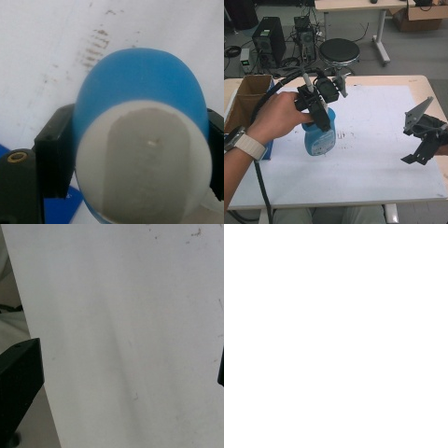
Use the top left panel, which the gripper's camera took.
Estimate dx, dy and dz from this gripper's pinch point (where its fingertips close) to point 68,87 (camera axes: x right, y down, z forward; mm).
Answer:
(-83, -48, 225)

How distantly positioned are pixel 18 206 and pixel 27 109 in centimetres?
32.7

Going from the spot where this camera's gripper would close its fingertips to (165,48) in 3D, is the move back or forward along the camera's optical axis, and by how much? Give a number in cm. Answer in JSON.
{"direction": "forward", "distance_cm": 19.5}

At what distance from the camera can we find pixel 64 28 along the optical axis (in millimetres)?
328

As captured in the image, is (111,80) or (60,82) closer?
(111,80)

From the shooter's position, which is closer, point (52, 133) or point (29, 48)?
point (52, 133)

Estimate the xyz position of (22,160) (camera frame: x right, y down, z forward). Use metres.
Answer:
(-0.031, 0.017, 0.070)

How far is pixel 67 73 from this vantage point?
335mm

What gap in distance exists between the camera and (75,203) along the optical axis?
12.60 inches

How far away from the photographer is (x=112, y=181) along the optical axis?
6.5cm

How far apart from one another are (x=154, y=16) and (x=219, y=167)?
0.281 meters

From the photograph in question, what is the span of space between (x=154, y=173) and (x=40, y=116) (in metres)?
0.319

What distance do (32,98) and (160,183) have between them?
12.91 inches

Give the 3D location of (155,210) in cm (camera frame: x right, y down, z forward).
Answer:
(1.4, 3.2, 6.4)

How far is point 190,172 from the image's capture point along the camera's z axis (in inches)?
2.52

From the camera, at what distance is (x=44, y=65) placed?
340mm

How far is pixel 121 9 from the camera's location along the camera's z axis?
311 mm

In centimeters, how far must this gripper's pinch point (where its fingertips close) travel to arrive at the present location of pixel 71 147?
3.9

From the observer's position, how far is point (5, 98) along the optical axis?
1.176 feet

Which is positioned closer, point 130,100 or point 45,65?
point 130,100

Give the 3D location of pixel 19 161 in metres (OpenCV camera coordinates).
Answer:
(-0.032, 0.017, 0.070)

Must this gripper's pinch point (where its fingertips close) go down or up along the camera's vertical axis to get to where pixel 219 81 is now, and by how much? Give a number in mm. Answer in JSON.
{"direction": "up", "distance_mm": 52}

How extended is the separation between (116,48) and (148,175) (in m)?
0.282

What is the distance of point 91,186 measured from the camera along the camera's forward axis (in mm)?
66

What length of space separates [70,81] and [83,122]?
0.269 metres
